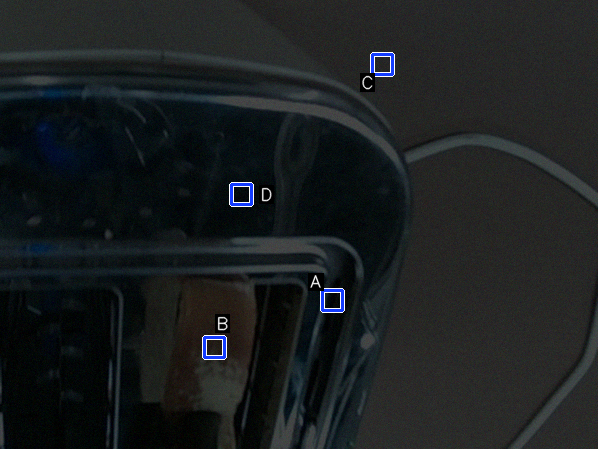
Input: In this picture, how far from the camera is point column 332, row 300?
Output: 184 millimeters.
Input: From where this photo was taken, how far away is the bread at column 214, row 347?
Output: 153 millimeters.
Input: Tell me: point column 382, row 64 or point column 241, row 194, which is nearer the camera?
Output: Point column 241, row 194.
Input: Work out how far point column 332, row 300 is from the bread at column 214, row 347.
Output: 44 millimeters.
